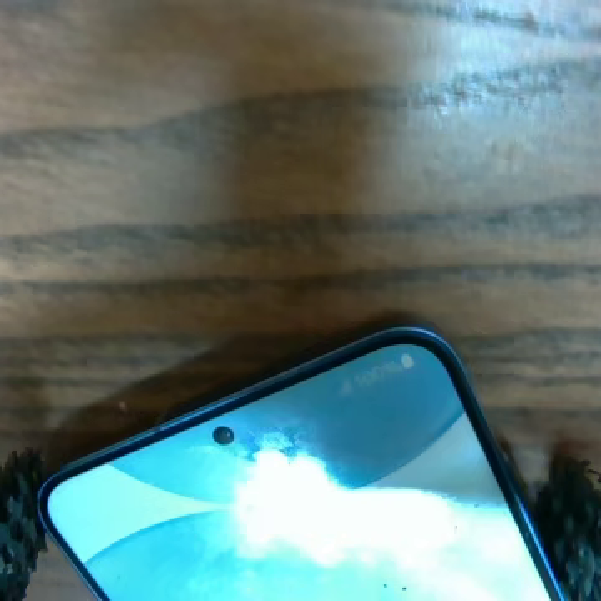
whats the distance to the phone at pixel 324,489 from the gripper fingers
7 mm

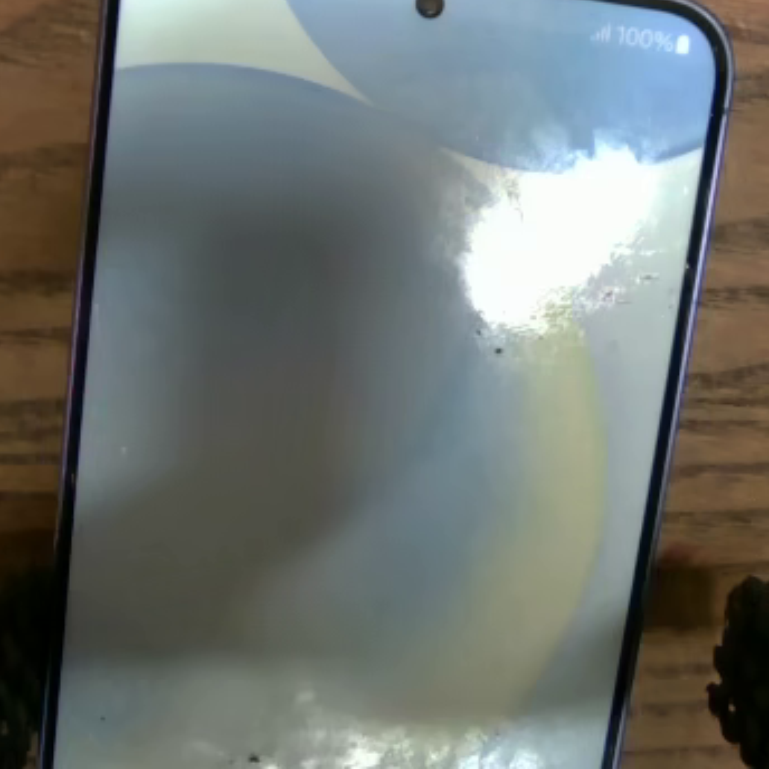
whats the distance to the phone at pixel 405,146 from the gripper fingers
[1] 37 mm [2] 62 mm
2

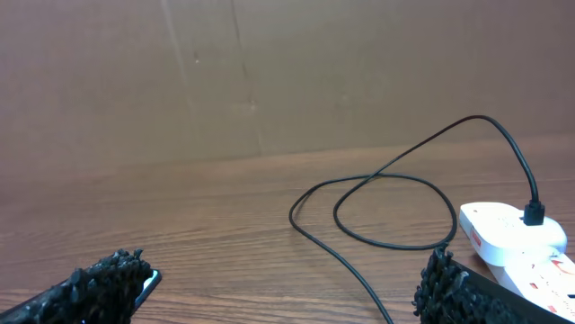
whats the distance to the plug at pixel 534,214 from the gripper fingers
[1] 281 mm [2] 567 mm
1

